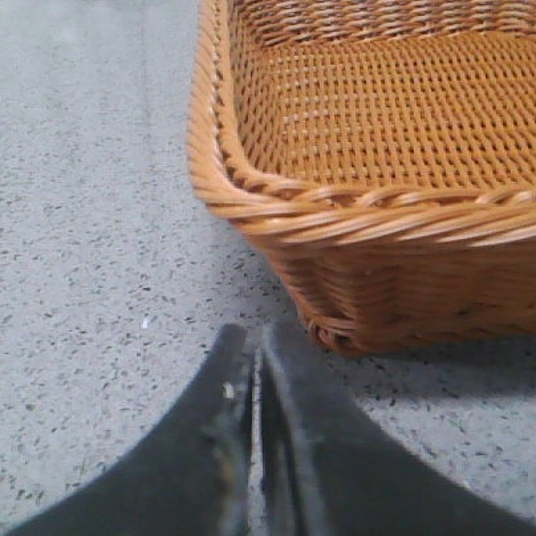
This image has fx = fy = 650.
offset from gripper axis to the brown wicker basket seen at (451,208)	4.4 cm to the right, 2.3 cm up
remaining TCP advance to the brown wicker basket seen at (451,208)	3.7 cm
